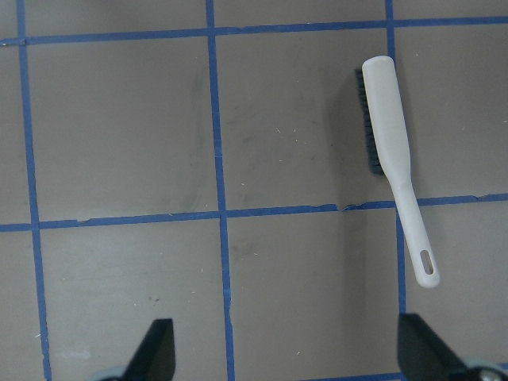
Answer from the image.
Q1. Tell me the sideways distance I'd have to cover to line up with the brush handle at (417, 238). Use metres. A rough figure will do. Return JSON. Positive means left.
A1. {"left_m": -0.17}

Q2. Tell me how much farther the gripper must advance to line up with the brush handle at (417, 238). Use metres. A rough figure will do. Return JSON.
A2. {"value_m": 0.26}

